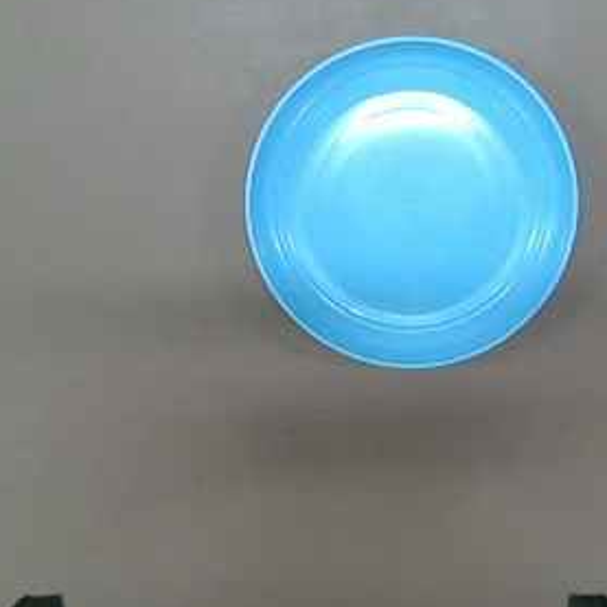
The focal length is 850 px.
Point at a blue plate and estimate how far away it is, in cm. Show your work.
Location: (413, 200)
Opposite edges: (246, 202), (577, 202)
Size in pixels = 577 - 246 = 331 px
Actual size ~ 19.7 cm
Distance from the camera = focal length * actual size / size in pixels = 850 * 19.7 / 331 = 50.6 cm
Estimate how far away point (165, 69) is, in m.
0.517
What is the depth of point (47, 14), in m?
0.512
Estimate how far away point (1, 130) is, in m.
0.526
